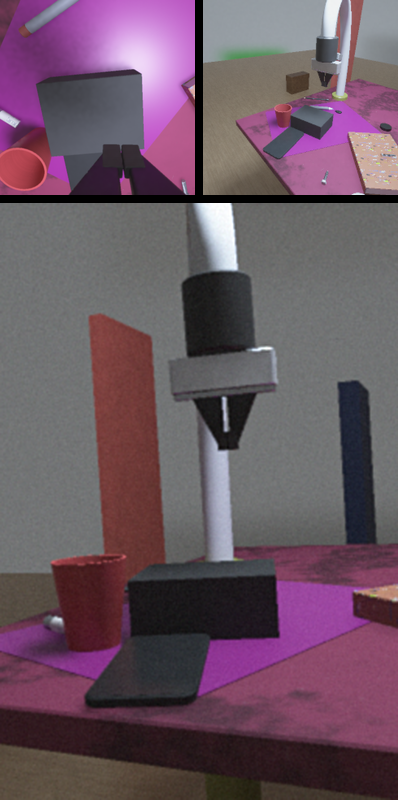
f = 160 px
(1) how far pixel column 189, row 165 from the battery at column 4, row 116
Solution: 35.1 cm
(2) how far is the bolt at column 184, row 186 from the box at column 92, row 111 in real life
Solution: 25.3 cm
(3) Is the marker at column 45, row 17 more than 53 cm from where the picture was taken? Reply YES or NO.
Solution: NO
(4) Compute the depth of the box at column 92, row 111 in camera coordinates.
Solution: 22.3 cm
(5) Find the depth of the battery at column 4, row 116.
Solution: 28.1 cm
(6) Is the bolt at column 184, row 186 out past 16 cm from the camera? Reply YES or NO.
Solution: YES
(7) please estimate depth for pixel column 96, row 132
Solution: 23.1 cm
